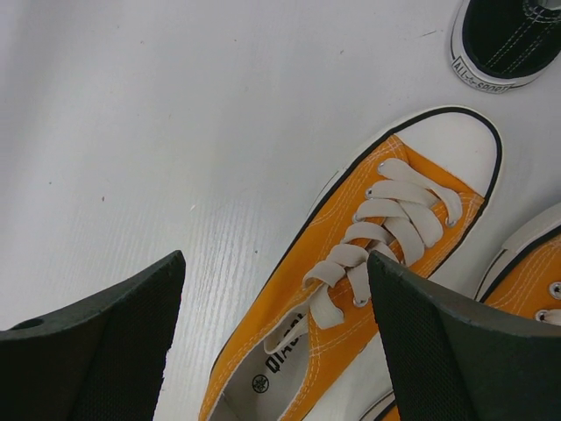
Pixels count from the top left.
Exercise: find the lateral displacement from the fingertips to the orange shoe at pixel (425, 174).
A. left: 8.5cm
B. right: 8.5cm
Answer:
B.
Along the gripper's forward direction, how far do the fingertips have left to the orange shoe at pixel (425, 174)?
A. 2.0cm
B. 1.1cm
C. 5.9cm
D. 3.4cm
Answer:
C.
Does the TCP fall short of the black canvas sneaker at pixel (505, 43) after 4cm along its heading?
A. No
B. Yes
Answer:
B.
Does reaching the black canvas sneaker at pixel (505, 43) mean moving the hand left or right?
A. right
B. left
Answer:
A.
